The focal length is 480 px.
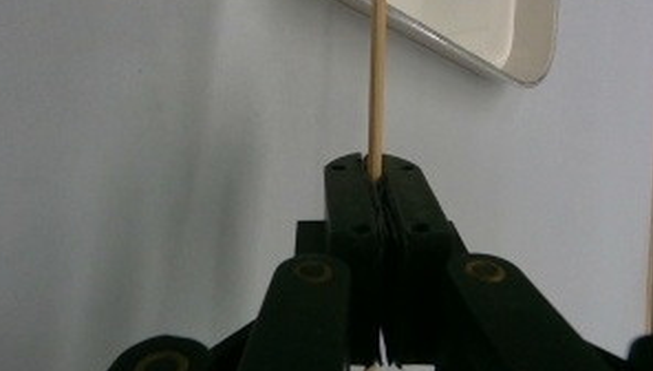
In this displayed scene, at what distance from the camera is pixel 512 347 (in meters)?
0.056

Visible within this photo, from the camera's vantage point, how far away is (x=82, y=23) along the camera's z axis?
0.100 meters

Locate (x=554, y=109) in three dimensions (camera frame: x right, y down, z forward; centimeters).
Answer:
(12.2, -4.1, 25.4)

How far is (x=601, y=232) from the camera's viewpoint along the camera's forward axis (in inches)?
11.80

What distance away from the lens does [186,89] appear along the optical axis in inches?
4.59

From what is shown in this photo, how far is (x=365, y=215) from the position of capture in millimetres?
81

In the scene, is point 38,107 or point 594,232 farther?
point 594,232

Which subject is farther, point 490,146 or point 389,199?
point 490,146

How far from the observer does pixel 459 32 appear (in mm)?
189

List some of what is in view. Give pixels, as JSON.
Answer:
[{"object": "stick", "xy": [378, 32]}]

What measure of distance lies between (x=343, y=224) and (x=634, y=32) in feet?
1.173

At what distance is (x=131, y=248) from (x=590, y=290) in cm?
27.5

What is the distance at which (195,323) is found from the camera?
0.120 m

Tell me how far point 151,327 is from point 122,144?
0.140 feet

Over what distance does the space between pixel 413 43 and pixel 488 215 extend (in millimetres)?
85

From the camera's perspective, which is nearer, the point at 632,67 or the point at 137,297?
the point at 137,297

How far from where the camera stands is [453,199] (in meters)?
0.194

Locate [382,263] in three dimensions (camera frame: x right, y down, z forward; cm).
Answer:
(0.9, 1.3, 7.8)
